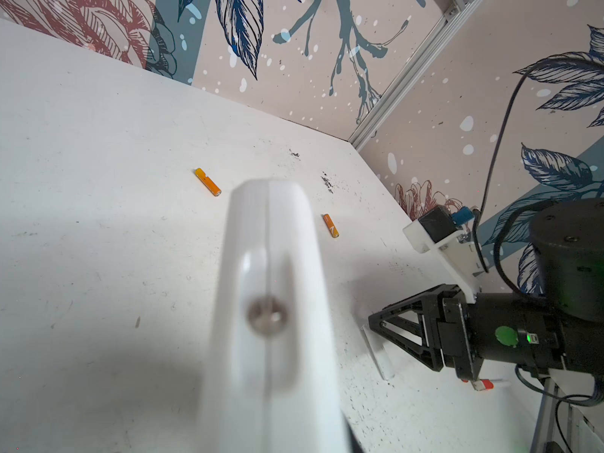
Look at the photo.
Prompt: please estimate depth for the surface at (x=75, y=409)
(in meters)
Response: 0.144

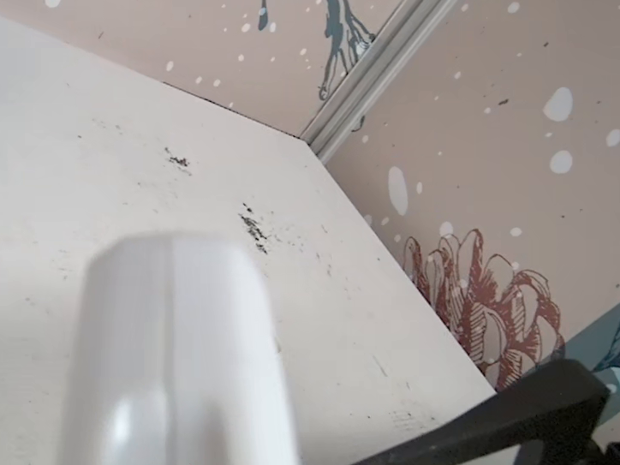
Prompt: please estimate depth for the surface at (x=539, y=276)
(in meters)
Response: 0.743

